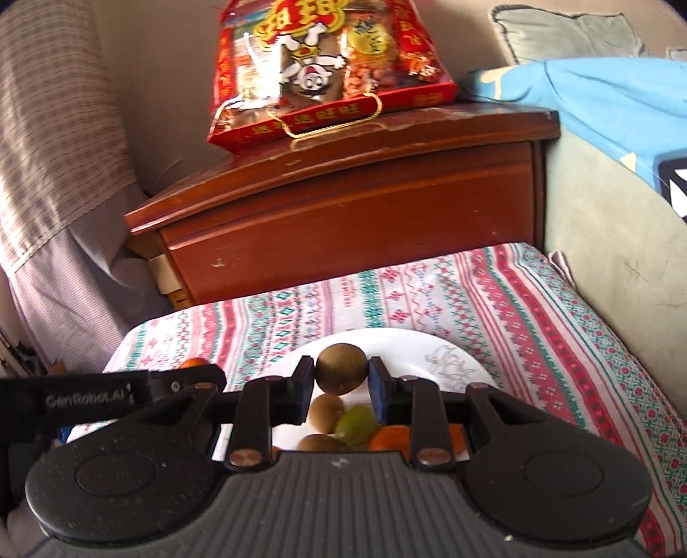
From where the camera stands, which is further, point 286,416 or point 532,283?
point 532,283

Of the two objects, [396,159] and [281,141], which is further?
[281,141]

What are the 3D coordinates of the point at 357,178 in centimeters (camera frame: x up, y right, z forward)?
(10.7, 1.8, 29.6)

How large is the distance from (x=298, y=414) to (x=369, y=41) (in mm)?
482

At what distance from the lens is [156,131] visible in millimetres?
625

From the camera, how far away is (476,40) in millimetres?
478

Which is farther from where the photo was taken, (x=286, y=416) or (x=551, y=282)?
(x=551, y=282)

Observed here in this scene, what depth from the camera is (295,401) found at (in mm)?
97

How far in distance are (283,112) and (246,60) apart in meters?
0.118

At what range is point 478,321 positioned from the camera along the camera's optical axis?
27.1cm

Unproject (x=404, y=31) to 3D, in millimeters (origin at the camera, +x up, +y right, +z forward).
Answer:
(377, 96, 348)

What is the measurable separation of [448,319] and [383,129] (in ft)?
0.601

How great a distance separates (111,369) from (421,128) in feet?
1.526

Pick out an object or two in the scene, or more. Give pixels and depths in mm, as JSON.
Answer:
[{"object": "green fruit", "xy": [356, 425], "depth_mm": 192}, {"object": "brown kiwi", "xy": [342, 370], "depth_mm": 136}]

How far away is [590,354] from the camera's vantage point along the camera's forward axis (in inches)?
7.50

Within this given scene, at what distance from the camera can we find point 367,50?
0.368 m

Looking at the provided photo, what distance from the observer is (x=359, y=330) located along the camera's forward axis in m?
0.281

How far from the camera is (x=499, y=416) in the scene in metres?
0.067
